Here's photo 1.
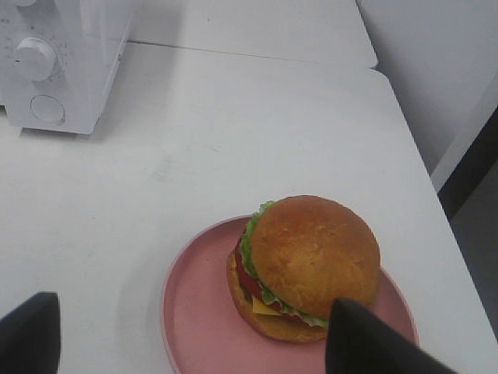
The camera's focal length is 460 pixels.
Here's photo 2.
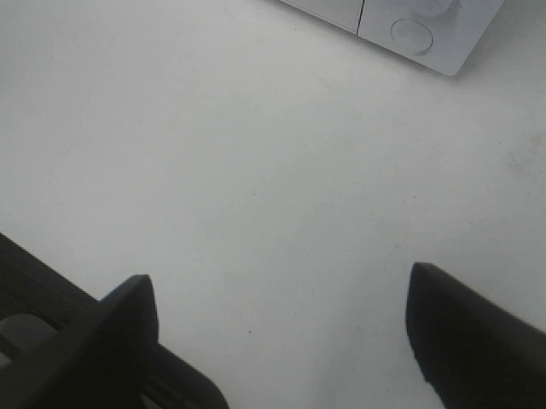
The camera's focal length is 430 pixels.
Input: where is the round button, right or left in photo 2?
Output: Right.
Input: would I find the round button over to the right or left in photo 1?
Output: Left.
